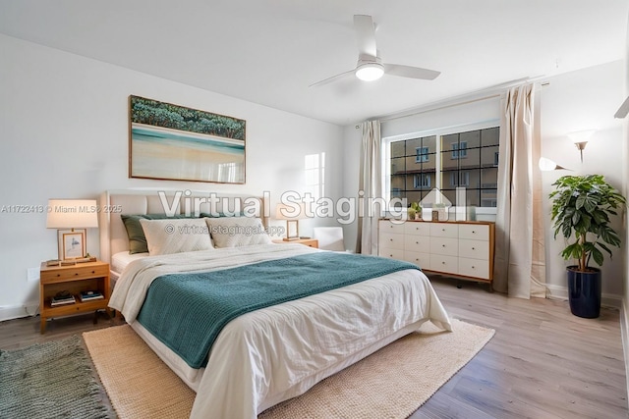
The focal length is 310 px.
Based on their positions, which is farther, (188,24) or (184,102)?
(184,102)

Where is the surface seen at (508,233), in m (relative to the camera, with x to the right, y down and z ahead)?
(2.41, 0.29, 3.81)

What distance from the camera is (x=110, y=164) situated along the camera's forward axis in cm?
331

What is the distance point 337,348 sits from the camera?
6.03 feet

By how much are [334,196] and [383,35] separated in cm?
340

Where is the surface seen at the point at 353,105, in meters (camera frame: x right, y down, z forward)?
(0.59, -1.59, 4.68)

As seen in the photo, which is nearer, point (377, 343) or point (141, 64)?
point (377, 343)

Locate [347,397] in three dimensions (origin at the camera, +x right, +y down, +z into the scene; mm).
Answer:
(187, 1075, 1746)

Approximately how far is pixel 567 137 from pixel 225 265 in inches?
157

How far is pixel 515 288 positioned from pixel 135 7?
471 centimetres

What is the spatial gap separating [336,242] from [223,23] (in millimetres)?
3624

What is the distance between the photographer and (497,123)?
13.5 ft

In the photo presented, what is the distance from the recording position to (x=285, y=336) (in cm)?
160

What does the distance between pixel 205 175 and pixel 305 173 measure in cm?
180

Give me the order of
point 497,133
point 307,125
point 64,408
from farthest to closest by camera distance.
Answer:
point 307,125
point 497,133
point 64,408

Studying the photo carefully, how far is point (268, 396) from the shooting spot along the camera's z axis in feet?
5.12

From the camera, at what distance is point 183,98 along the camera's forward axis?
12.5 ft

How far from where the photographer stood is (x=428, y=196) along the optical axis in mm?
4848

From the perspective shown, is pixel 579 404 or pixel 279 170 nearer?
pixel 579 404

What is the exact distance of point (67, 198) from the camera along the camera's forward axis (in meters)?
3.05

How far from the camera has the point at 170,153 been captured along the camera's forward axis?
372 cm

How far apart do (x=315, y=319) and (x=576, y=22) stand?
3.13 meters

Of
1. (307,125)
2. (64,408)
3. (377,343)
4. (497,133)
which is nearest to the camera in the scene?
(64,408)
